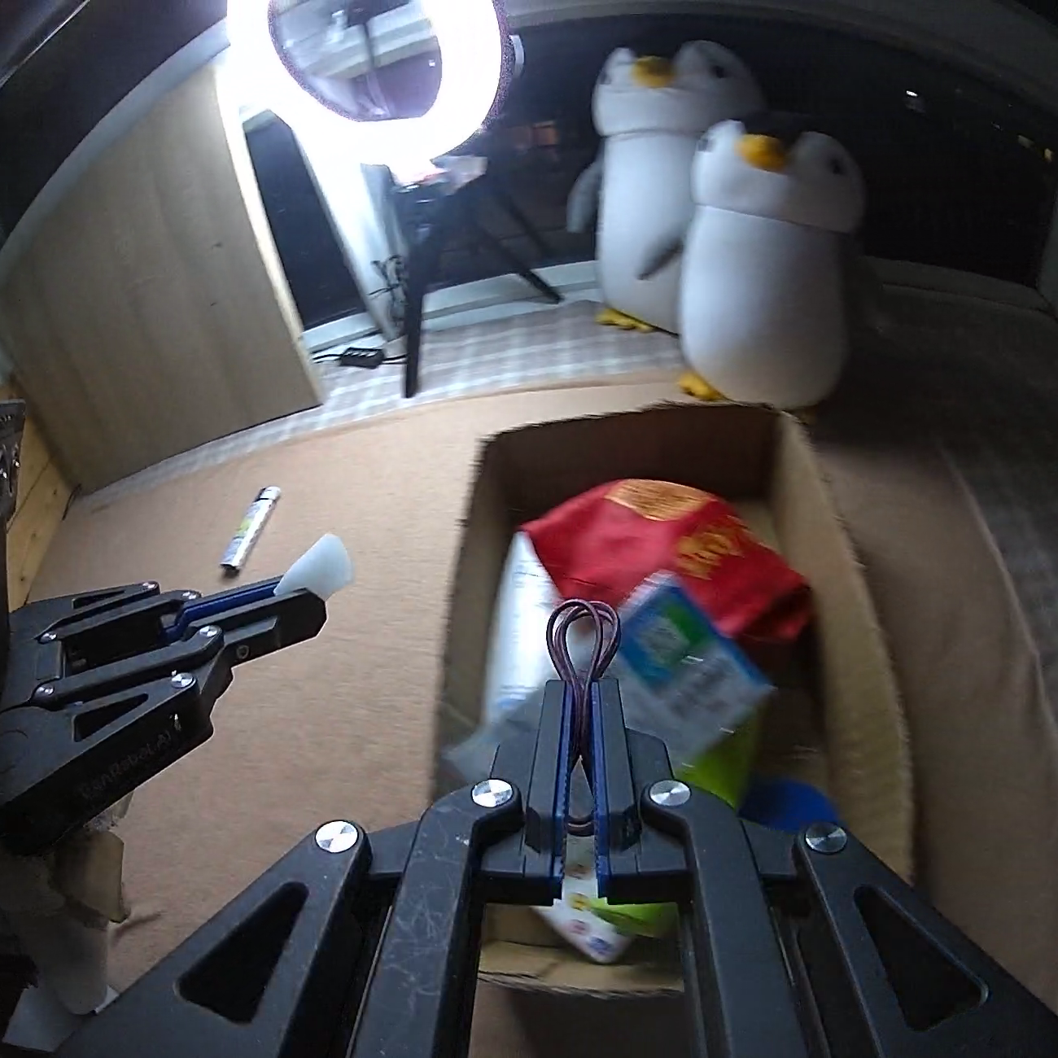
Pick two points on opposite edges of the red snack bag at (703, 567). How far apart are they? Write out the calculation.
Physical size: about 13.0 cm
Opposite edges: (546, 514), (809, 604)
Size in the image = sqrt((809 - 546)^2 + (604 - 514)^2) = 278 px
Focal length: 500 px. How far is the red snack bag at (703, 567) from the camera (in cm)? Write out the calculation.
Depth = focal length * physical size / size in the image = 500 * 13.0 / 278 = 23.4 cm
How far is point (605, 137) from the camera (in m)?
0.306
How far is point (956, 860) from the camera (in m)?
0.159
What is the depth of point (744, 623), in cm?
18.0
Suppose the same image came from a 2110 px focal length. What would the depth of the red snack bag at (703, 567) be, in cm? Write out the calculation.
Depth = focal length * physical size / size in the image = 2110 * 13.0 / 278 = 98.7 cm
